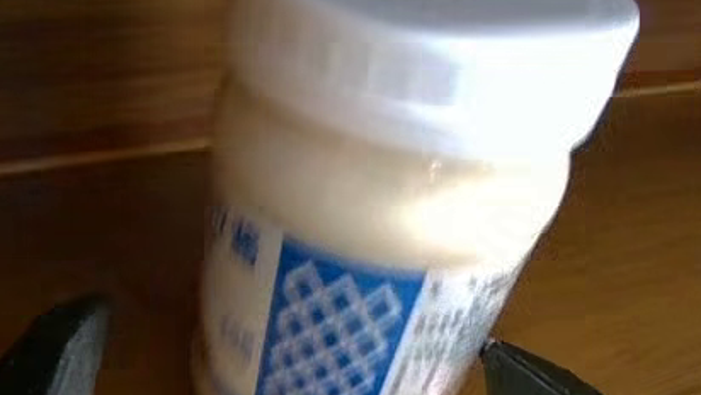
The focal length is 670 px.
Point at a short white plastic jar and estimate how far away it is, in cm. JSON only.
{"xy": [395, 186], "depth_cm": 8.7}
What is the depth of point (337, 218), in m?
0.09
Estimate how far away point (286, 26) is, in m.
0.08
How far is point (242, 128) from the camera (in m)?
0.10
